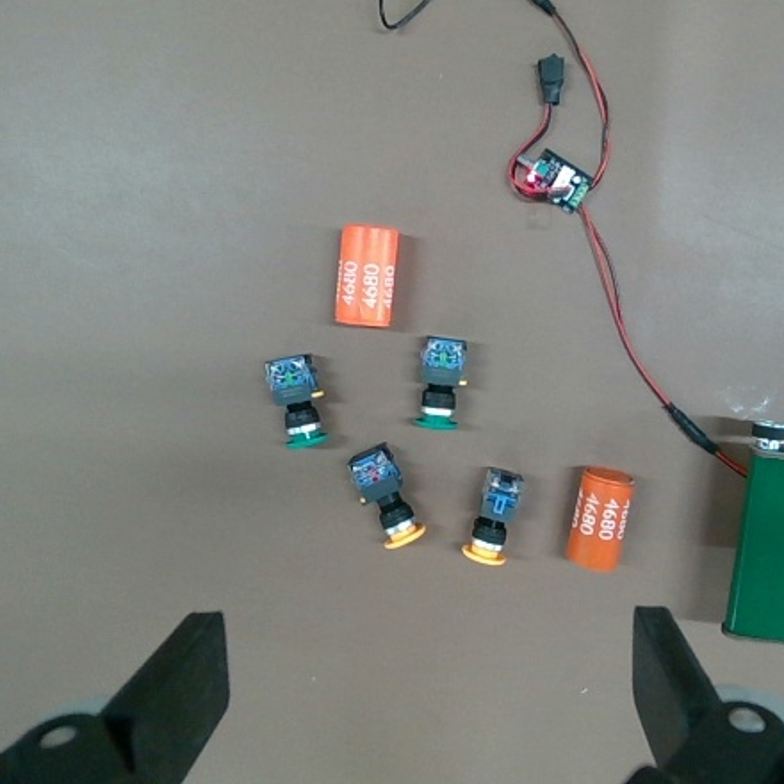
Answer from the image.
> What's the z-distance of the orange cylinder located at (604, 489) from the camera?
Roughly 22.7 inches.
> Relative to the gripper, is the orange cylinder located at (604, 489) on the left? Return a boolean.
False
